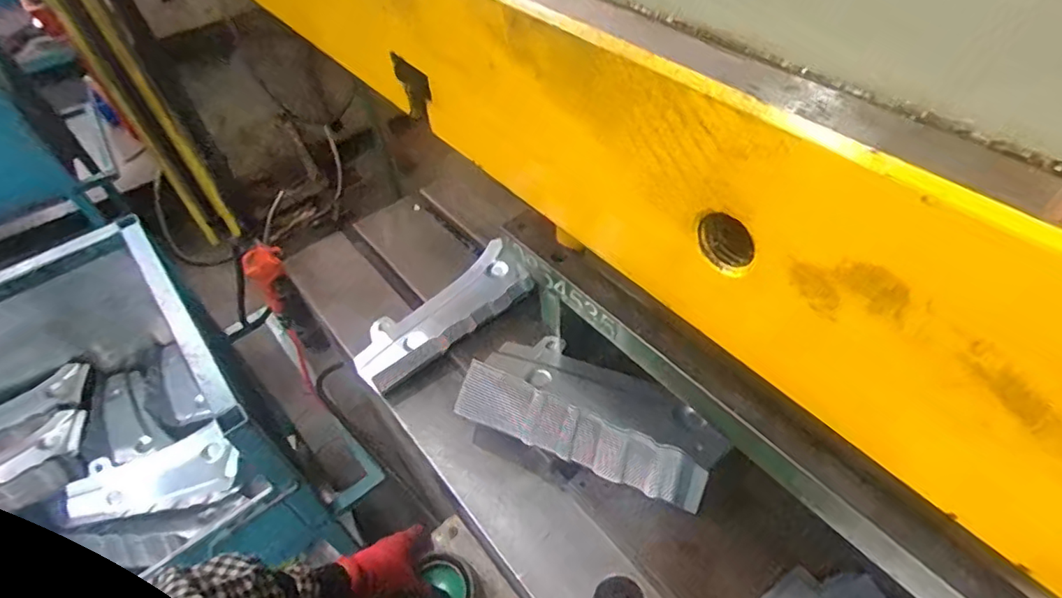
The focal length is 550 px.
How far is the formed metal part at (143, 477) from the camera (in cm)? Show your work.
Edge pixels: (69, 524), (238, 451)
True size ≈ 35.5 cm
Apparent size = √((238 − 69)² + (524 − 451)²) = 184 px
Depth = focal length × true size / apparent size = 550 × 35.5 / 184 = 106.1 cm
